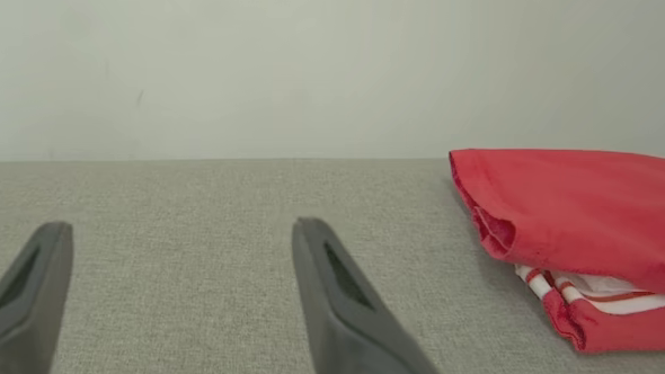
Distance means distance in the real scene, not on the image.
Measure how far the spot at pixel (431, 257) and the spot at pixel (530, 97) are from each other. 37.7 cm
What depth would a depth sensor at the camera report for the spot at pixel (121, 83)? 59.7 cm
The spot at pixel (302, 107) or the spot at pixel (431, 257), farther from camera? the spot at pixel (302, 107)
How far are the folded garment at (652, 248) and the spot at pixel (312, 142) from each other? 39.3 cm
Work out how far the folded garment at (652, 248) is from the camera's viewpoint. 31.3 cm
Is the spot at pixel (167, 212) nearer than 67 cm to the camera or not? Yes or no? yes
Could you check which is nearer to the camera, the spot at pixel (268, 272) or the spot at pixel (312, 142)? the spot at pixel (268, 272)
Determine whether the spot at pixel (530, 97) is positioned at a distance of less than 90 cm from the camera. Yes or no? yes
